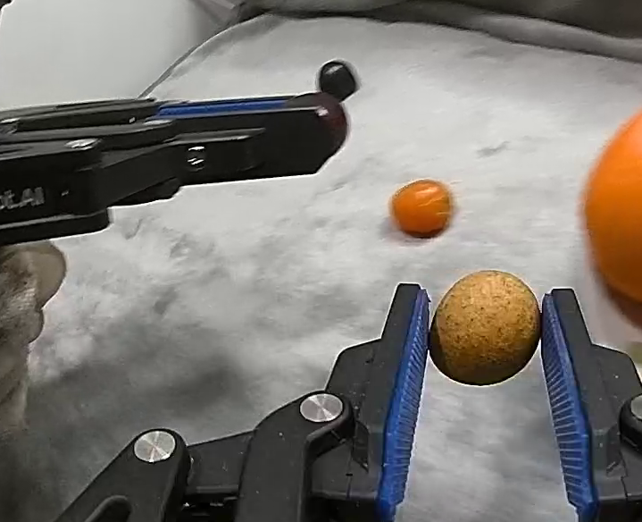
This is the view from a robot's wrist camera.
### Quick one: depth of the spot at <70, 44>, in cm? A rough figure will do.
Depth: 42 cm.

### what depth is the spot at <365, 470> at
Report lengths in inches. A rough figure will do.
Depth: 3 in.

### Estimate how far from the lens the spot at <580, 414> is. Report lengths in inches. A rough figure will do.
Approximately 3 in.

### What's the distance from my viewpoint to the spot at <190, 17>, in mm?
It's about 485 mm away.

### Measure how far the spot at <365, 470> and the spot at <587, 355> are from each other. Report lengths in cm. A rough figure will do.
The distance is about 5 cm.

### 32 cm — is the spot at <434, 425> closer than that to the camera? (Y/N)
Y

